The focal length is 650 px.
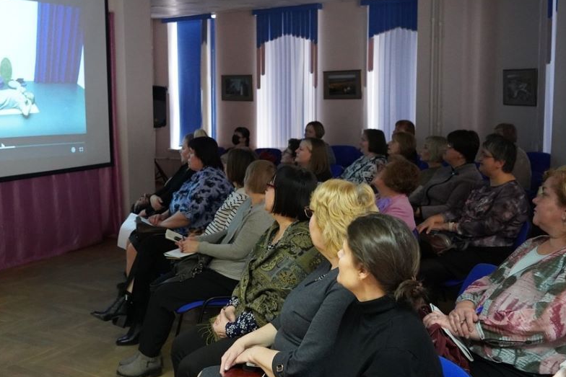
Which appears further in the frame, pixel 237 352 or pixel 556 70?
pixel 556 70

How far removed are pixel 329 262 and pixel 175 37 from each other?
32.8 ft

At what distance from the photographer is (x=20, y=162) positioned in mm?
6598

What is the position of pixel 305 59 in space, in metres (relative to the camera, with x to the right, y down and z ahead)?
(0.36, -2.12, 10.71)

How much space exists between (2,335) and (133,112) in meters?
3.77

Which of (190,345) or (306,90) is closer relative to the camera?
(190,345)

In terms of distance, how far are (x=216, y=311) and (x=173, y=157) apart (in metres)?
7.58

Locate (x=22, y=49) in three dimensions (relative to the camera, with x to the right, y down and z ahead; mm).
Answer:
(-2690, -1441, 6527)

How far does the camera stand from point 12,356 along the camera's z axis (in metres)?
4.23

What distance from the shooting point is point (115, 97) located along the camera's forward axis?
25.4 ft

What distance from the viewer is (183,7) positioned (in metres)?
10.5

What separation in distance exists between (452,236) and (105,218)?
4.57 meters

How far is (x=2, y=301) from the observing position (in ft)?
17.6

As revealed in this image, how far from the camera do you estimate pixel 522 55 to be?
28.1 feet

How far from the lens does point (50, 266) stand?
659 cm

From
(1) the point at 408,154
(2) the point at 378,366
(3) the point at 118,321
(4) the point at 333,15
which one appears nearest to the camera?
(2) the point at 378,366

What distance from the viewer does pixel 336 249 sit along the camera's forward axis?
8.47 feet

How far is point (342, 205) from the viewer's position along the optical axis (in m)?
2.58

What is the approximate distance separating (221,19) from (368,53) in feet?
9.11

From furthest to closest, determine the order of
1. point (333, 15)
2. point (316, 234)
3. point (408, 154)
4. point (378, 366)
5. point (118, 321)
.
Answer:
point (333, 15)
point (408, 154)
point (118, 321)
point (316, 234)
point (378, 366)

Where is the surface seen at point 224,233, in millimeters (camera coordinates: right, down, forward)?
(-393, 302, 4321)

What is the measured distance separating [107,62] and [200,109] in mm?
4358

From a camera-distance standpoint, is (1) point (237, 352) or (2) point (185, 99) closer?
(1) point (237, 352)
